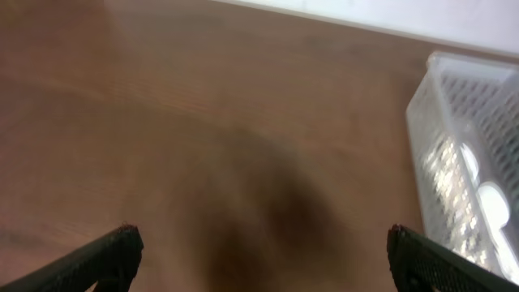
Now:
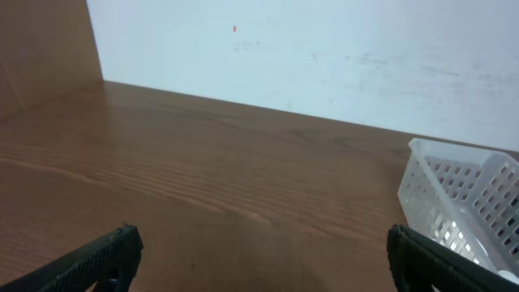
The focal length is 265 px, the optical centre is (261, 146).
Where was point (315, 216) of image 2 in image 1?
[322, 131]
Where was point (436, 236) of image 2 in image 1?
[433, 153]
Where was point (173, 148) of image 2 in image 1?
[181, 62]
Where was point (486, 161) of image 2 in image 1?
[508, 79]
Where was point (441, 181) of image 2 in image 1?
[453, 98]
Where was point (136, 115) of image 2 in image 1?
[139, 23]
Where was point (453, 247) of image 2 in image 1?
[446, 166]
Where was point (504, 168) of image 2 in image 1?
out of view
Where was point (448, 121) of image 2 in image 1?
[481, 25]
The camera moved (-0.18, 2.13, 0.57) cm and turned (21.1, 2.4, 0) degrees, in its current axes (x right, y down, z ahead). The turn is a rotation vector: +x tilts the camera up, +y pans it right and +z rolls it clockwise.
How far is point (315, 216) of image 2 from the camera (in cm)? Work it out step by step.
In image 1: (322, 131)
Lens distortion: small
Without the rotation = (322, 131) rotated by (-21.1, -2.4, 0) degrees = (313, 231)
Disparity in y = 231 − 216 = 15 px
Pixels from centre = 231 − 146 = 85 px
Depth = (focal length × move down − pixels from centre × move ahead) / disparity = (265 × 2.13 − 85 × 0.57) / 15 = (564.45 − 48.45) / 15 = 516 / 15 = 34.4 cm
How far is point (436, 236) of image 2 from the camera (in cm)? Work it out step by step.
In image 1: (433, 153)
Lens distortion: small
Without the rotation = (433, 153) rotated by (-21.1, -2.4, 0) degrees = (431, 255)
Disparity in y = 255 − 236 = 19 px
Pixels from centre = 255 − 146 = 109 px
Depth = (focal length × move down − pixels from centre × move ahead) / disparity = (265 × 2.13 − 109 × 0.57) / 19 = (564.45 − 62.13) / 19 = 502.32 / 19 = 26.4 cm
